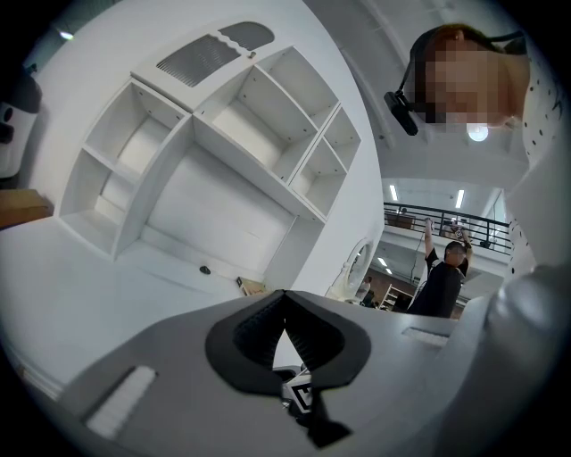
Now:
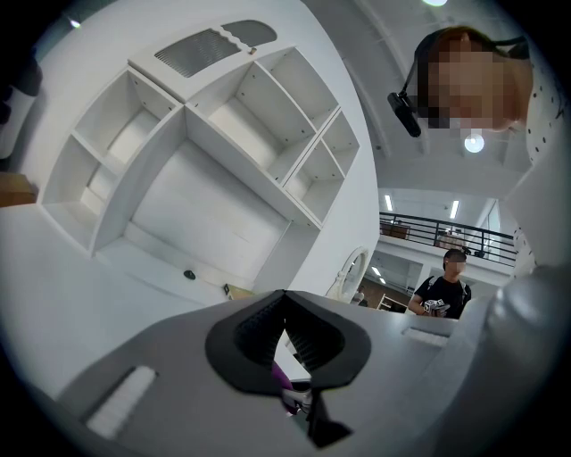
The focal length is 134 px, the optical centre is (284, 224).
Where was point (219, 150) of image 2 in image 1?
[227, 153]
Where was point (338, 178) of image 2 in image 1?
[341, 173]
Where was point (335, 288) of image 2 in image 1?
[340, 279]
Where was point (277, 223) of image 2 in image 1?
[283, 218]
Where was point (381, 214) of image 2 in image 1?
[386, 205]
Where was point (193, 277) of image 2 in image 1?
[208, 272]
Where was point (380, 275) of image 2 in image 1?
[386, 265]
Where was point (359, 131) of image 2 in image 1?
[360, 123]
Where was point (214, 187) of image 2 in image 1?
[223, 188]
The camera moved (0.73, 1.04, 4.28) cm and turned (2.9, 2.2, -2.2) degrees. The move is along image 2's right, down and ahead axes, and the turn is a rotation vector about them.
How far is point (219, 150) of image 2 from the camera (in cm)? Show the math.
In image 1: (227, 153)
Lens distortion: too large to triangulate
Depth by eye ~ 41.1 cm
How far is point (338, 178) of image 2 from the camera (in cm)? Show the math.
In image 1: (341, 173)
Lens distortion: small
Corrected for the turn = (341, 173) rotated by (-2.9, -2.2, 2.2) degrees = (336, 183)
Disparity in y = 183 - 178 = 5 px, too small to triangulate
Depth by eye ~ 69.0 cm
